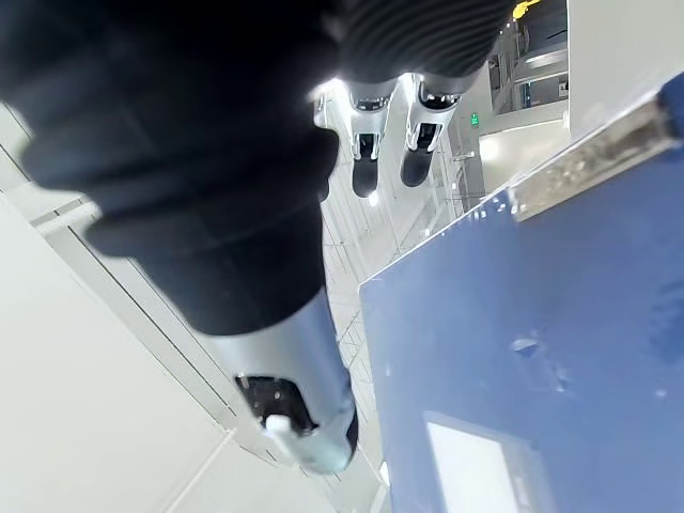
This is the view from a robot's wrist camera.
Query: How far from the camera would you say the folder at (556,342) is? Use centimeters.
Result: Roughly 12.4 cm
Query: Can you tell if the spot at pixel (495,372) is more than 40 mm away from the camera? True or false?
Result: True
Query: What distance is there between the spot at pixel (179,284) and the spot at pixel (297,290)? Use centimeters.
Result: Roughly 2.5 cm
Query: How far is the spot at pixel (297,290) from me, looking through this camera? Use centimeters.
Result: Roughly 7.6 cm
